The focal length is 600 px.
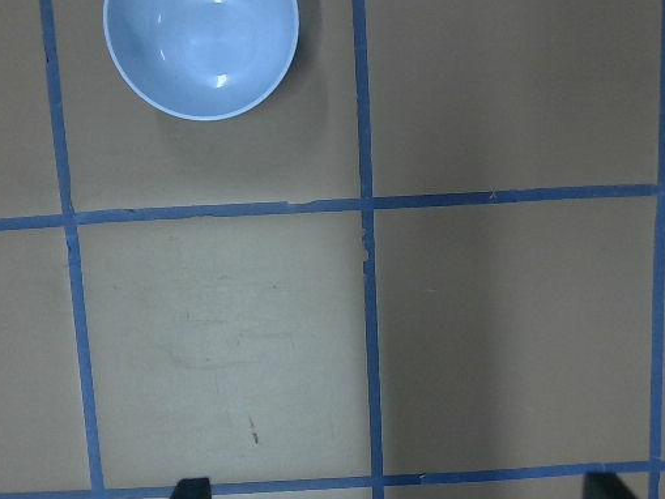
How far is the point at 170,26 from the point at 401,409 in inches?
14.08

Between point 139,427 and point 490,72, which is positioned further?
point 139,427

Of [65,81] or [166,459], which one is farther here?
[166,459]

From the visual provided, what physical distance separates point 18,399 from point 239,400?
0.611 feet

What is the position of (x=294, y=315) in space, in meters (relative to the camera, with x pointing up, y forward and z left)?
(-0.055, 0.501, 0.031)

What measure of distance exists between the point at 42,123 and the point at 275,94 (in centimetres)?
18.6

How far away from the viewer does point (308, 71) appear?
1.571 ft

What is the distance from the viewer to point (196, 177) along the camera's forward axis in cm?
49.0

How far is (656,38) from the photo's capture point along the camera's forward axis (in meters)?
0.473

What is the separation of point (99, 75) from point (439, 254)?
0.998ft

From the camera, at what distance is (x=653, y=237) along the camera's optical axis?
19.31 inches

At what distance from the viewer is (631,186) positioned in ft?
1.595

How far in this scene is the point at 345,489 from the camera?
0.517 m

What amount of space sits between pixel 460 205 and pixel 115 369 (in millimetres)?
317

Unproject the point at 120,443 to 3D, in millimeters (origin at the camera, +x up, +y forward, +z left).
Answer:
(-166, 516, 181)

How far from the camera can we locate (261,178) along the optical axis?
0.489 m

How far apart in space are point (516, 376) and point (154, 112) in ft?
1.203

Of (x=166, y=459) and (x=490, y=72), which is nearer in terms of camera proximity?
(x=490, y=72)

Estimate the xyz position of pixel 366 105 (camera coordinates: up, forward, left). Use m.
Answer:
(0.114, 0.482, -0.027)

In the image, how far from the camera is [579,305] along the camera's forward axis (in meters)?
0.497

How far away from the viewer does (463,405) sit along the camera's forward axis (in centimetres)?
50.8
